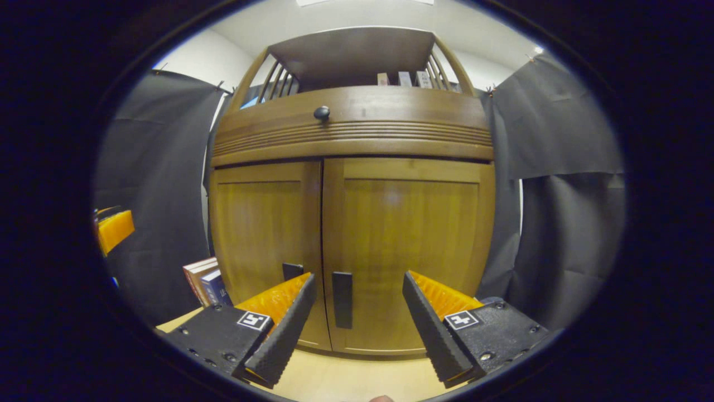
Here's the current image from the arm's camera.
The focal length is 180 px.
How far is the point at <324, 285> located from the point at <491, 191>?
A) 16.0 cm
B) 33.0 cm
B

How far is the point at <396, 108> located from the point at <450, 129>?
A) 59.1 cm
B) 9.4 cm
C) 32.0 cm
D) 17.3 cm
B

How far is the point at <321, 224> located from the point at <249, 200>?
A) 6.8 cm
B) 14.1 cm
B

Is the point at <324, 285> less than 34 cm from the camera?
A) Yes
B) No
A

What depth does the camera see the point at <387, 203> at?
A) 25.8 cm
B) 13.7 cm
A

Where along the depth axis is the point at <321, 224>, counting from the camera?
A) 16.2 cm
B) 26.8 cm
B

camera to the point at <396, 108> distance pls
A) 38.6 cm
B) 23.8 cm
B

